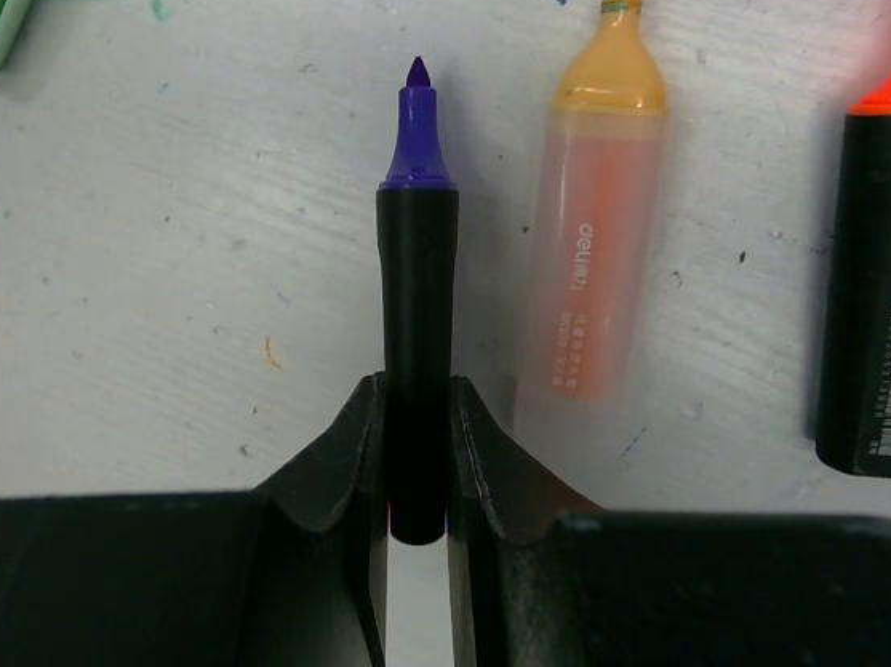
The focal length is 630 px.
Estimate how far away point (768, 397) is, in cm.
13.7
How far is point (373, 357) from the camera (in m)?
0.159
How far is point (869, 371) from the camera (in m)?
0.120
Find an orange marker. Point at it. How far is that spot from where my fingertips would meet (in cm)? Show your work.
Where the fingertips would meet: pixel (417, 368), depth ≈ 14.9 cm
Orange marker: pixel (608, 122), depth ≈ 11.8 cm
Ahead = object depth - fingertip depth = 11.8 - 14.9 = -3.1 cm
Right of the fingertips ≈ 3.6 cm
Down from the fingertips ≈ -5.0 cm
Distance = √(ahead² + right² + down²) = √((-3.1)² + 3.6² + (-5.0)²) = 6.9 cm
